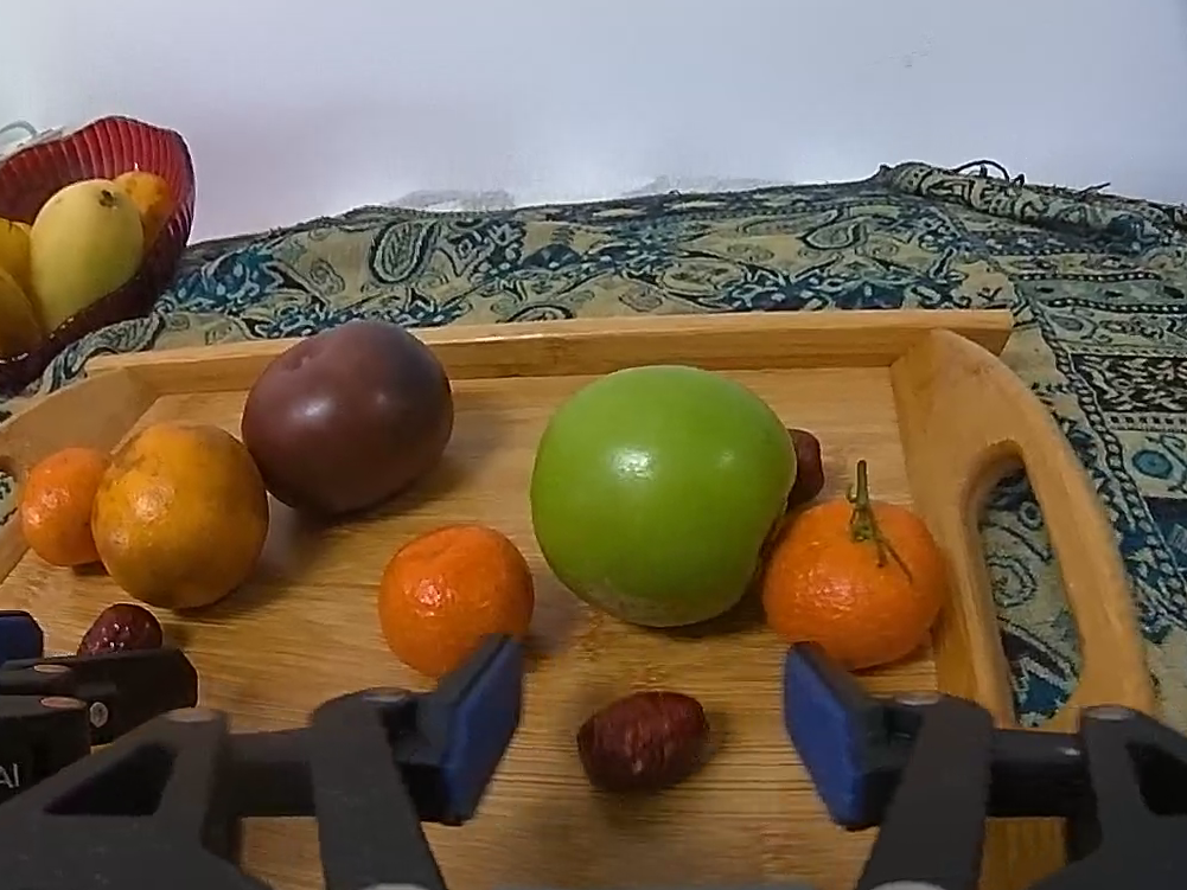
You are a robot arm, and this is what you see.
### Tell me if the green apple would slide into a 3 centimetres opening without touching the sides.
no

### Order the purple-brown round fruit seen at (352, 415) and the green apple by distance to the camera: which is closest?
the green apple

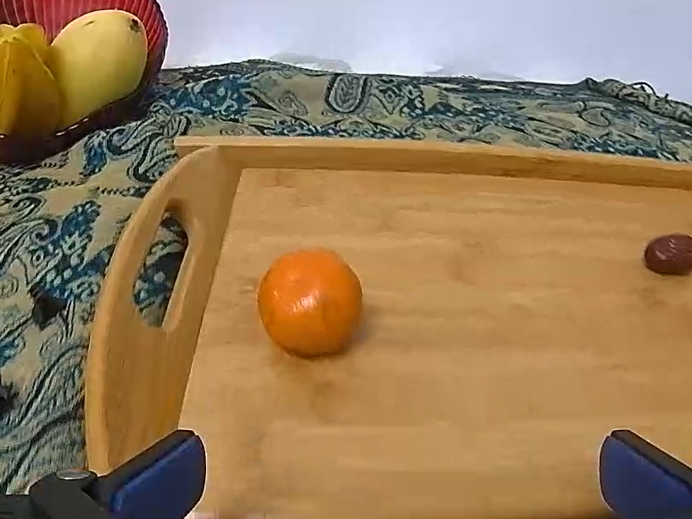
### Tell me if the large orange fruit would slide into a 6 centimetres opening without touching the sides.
yes

